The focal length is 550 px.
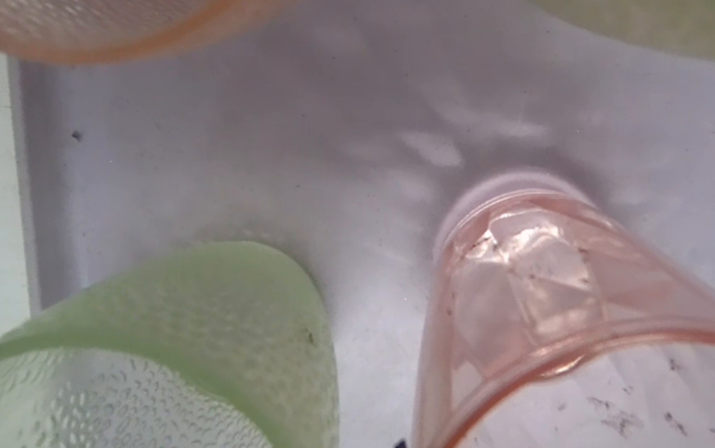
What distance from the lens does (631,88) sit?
14.1cm

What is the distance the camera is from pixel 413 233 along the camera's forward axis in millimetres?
160

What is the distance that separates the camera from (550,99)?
145mm

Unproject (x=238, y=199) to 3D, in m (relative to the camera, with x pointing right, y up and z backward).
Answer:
(-0.033, 0.007, -0.162)

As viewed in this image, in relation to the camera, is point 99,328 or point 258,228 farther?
point 258,228

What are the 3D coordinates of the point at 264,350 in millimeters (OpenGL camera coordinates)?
(-16, -21, -105)

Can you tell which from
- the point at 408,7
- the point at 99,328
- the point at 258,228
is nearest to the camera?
the point at 99,328

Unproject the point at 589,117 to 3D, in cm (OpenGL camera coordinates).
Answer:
(6.5, 2.8, -14.5)

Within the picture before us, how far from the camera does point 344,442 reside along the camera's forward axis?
18.2 cm

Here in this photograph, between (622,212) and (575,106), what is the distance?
0.032 metres

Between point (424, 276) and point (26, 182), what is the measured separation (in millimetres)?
113

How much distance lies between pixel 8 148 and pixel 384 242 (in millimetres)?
111

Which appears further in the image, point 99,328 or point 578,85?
point 578,85

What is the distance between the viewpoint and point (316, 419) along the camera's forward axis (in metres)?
0.107

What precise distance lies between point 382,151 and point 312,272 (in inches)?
1.57

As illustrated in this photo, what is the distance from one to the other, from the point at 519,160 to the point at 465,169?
0.051ft

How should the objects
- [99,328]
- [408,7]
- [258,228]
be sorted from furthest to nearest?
[258,228] → [408,7] → [99,328]

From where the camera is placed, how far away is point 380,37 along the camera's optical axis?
0.145 metres

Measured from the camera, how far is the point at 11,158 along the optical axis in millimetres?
169

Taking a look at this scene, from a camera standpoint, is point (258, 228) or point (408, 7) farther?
point (258, 228)

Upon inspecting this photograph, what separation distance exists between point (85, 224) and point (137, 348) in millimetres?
92

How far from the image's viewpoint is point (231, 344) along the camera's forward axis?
0.100m

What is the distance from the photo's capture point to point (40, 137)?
0.525 ft
